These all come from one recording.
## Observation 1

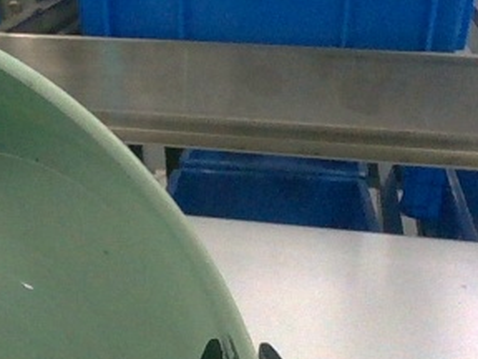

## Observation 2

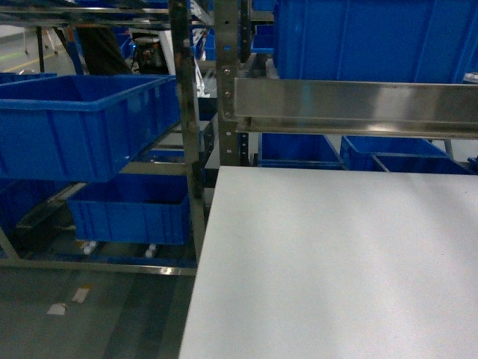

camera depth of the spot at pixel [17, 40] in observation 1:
0.588 m
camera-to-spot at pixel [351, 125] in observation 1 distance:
0.578 m
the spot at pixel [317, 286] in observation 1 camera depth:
0.596 m
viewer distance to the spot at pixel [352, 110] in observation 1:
0.572 m
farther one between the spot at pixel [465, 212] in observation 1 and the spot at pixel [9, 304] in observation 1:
The spot at pixel [465, 212] in observation 1
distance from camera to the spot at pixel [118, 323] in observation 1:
0.109 m
